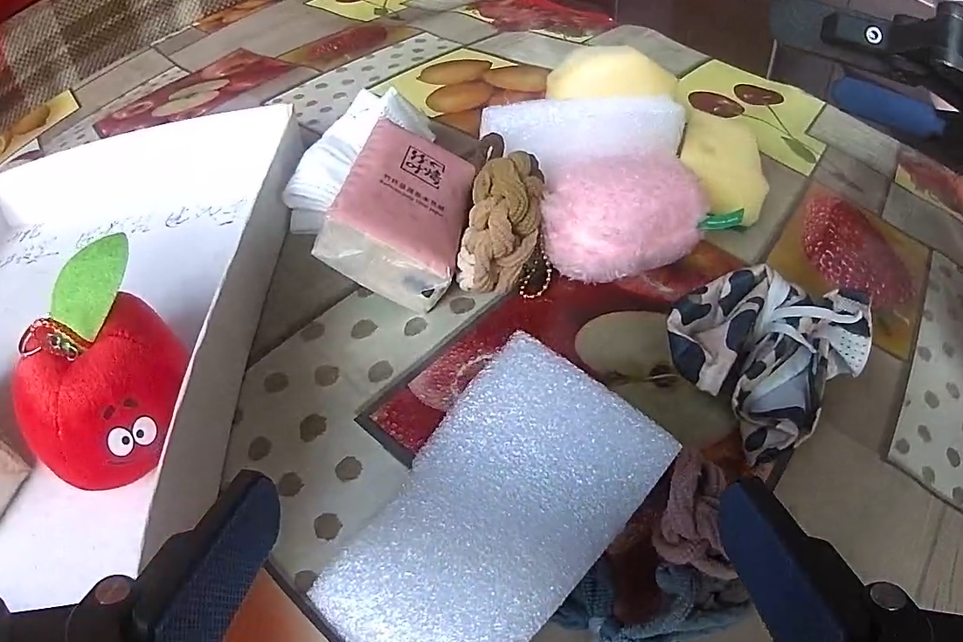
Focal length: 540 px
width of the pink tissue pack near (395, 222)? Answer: Roughly 48 mm.
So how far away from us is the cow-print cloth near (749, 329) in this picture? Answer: The cow-print cloth near (749, 329) sits about 157 mm away.
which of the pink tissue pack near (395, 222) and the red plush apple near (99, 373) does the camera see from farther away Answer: It would be the pink tissue pack.
